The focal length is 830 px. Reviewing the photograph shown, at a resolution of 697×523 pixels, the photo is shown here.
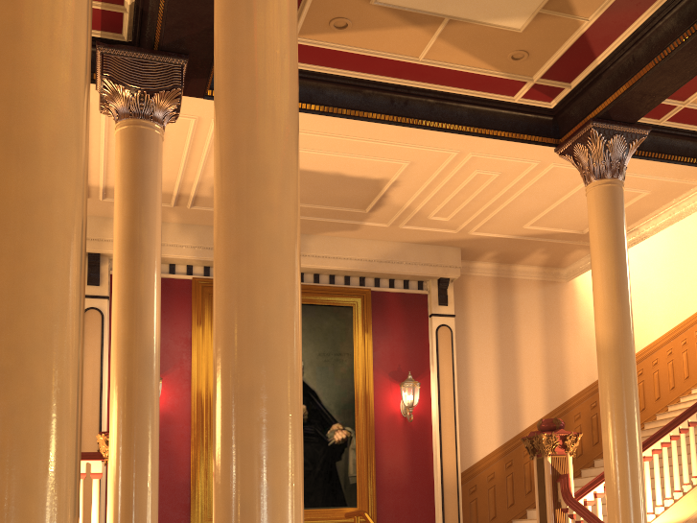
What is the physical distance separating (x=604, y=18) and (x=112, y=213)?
6.56 m

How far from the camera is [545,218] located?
11.5 meters

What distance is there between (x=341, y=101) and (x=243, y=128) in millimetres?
4472

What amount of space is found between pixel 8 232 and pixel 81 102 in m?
0.49

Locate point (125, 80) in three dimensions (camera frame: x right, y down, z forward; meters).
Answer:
(-1.68, -1.32, 6.72)

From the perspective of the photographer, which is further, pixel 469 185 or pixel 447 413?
pixel 447 413

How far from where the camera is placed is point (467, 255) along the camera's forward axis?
42.3 ft

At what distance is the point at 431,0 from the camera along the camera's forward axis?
22.3 feet

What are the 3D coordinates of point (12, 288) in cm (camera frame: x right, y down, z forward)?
(-85, 8, 222)

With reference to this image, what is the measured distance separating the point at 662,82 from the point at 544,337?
21.3ft

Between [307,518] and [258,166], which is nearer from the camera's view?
[258,166]

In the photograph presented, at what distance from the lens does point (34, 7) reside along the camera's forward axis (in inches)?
97.5

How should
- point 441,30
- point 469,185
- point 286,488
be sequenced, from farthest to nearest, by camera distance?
point 469,185 > point 441,30 > point 286,488

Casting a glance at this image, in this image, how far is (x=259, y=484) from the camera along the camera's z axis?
304 centimetres

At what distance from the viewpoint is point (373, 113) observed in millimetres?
7936

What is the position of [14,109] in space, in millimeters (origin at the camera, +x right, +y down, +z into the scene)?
(-876, -383, 2365)

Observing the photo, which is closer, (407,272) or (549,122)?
(549,122)

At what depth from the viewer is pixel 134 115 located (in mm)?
6794

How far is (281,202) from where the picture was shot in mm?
3429

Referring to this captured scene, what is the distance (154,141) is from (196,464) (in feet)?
17.5

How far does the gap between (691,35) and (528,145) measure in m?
2.79

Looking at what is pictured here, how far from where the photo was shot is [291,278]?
3.37 meters

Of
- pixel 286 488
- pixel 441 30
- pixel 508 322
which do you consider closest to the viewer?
pixel 286 488
